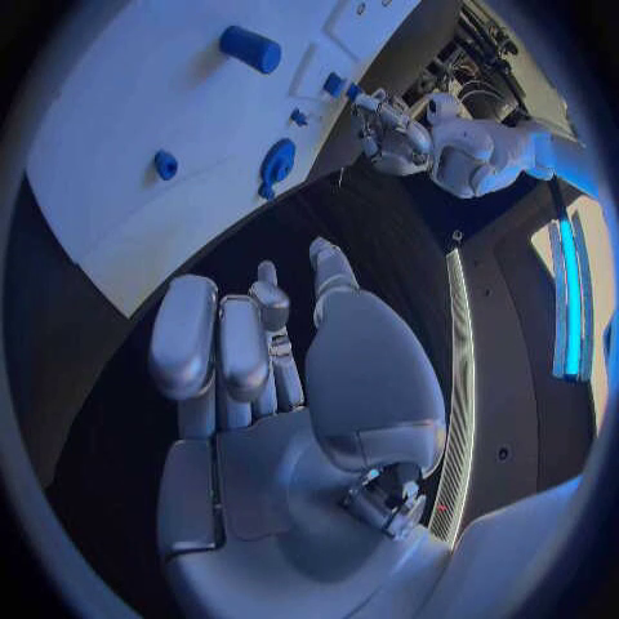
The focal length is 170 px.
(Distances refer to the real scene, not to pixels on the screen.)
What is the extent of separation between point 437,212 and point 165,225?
299.6cm

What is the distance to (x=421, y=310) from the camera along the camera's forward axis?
1.137m

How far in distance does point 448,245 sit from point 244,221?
9.744ft

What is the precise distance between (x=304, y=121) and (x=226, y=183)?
0.113 m

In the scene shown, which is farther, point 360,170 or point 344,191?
point 360,170

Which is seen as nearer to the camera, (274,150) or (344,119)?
(274,150)

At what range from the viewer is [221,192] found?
0.168m

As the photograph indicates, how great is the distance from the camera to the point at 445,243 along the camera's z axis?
2043mm

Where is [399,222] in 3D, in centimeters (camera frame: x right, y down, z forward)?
(89.6, -66.5, 142.9)

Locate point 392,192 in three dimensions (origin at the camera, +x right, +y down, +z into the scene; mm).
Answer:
(987, -1055, 1638)

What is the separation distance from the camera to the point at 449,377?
44.34 inches

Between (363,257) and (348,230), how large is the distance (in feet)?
0.516

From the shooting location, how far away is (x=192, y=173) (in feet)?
0.370

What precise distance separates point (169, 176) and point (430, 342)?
1.450m

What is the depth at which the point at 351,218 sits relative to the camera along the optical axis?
3.392 ft

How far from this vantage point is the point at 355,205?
1114 mm

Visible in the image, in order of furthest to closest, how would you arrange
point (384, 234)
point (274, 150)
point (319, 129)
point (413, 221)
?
point (413, 221), point (384, 234), point (319, 129), point (274, 150)

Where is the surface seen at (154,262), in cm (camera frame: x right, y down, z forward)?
(-15.8, -3.9, 13.7)

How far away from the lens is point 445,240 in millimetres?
2036

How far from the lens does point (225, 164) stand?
140 mm

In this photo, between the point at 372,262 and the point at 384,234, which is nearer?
the point at 372,262

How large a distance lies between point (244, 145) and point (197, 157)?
5.7cm

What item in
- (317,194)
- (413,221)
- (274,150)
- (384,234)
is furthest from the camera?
(413,221)
